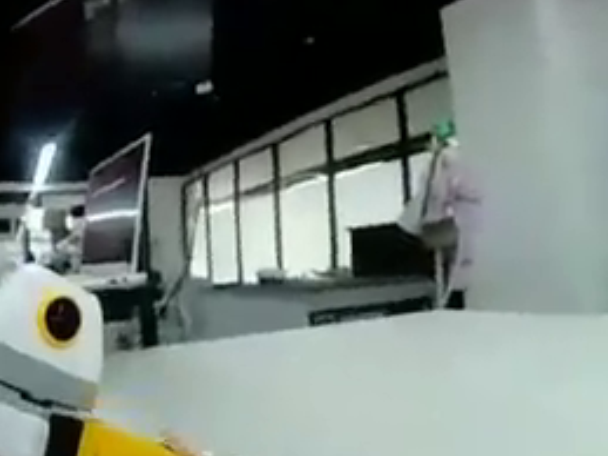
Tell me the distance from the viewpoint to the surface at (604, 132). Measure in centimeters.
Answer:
235.2cm
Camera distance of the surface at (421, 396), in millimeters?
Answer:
473mm
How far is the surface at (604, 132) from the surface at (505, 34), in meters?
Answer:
0.886m
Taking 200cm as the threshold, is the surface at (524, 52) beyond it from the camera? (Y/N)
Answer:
Y
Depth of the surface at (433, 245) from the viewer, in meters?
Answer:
2.904m
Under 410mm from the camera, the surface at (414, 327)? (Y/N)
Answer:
N
